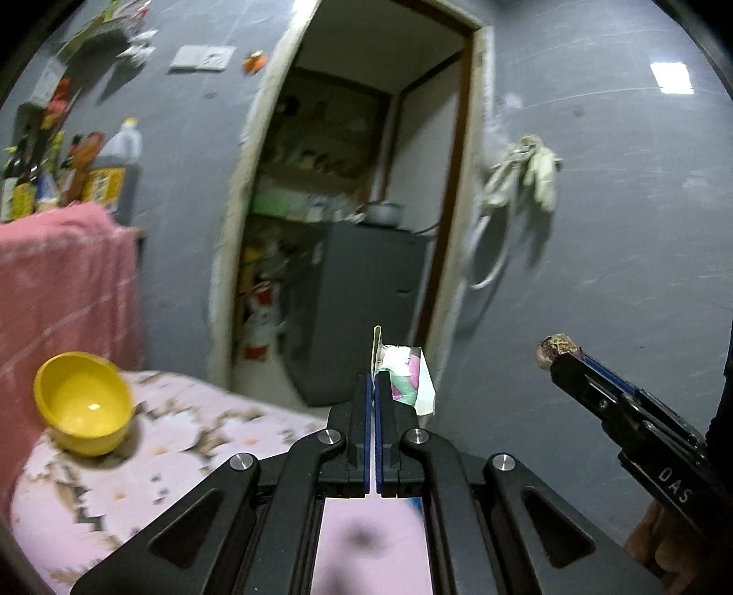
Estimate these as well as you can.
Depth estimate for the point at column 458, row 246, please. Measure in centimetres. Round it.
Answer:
Roughly 89 cm.
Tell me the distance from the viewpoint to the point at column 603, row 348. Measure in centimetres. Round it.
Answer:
Roughly 52 cm.
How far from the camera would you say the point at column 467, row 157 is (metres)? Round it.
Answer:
Roughly 0.85 m.
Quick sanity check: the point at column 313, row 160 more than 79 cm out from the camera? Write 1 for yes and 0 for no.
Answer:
1
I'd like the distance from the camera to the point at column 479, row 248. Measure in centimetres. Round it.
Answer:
Roughly 89 cm.
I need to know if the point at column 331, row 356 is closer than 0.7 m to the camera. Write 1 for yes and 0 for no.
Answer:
0
